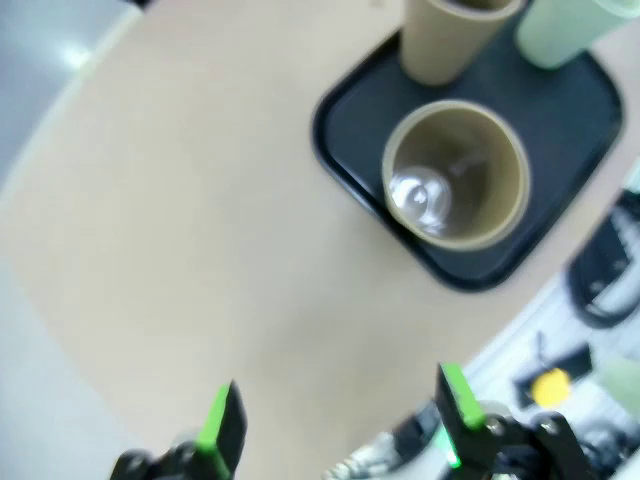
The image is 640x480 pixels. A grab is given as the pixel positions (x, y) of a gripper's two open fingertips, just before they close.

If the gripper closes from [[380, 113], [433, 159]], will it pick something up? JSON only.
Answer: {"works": true}

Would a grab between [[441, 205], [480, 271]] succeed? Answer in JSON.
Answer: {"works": true}

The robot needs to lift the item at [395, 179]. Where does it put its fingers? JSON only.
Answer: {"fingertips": [[381, 143], [453, 254]]}

